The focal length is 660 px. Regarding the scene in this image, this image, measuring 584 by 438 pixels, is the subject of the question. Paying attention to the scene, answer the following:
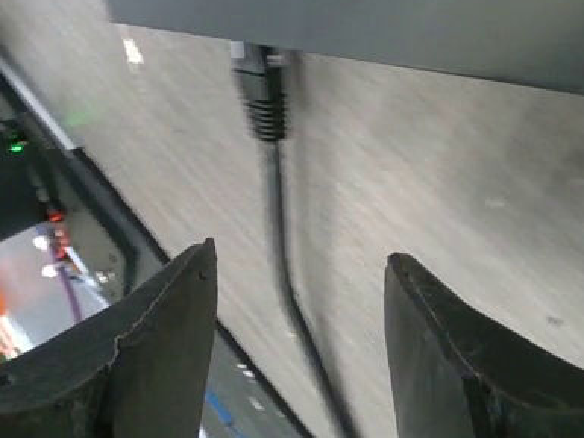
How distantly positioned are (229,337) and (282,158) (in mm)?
139

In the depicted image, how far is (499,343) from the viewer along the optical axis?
9.0 centimetres

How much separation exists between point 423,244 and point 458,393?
0.110 m

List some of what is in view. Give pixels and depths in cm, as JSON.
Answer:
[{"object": "plug", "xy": [263, 94], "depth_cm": 18.1}]

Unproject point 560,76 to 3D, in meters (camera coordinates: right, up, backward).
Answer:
(0.041, 0.022, -0.098)

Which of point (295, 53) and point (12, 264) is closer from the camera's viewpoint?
point (295, 53)

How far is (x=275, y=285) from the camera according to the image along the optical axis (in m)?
0.258

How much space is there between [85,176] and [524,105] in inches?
10.95

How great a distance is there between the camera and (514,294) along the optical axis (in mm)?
163

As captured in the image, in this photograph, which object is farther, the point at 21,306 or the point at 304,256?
the point at 21,306

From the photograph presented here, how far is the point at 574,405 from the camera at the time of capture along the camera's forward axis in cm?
6.6

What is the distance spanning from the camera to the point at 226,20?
6.21 inches

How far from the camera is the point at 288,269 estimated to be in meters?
0.238

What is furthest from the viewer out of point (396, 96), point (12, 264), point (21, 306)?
point (21, 306)

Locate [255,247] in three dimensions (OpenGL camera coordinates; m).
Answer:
(-0.014, -0.011, -0.256)

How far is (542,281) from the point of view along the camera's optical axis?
0.154 m

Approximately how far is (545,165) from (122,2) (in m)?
0.131

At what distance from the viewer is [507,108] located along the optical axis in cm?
13.9
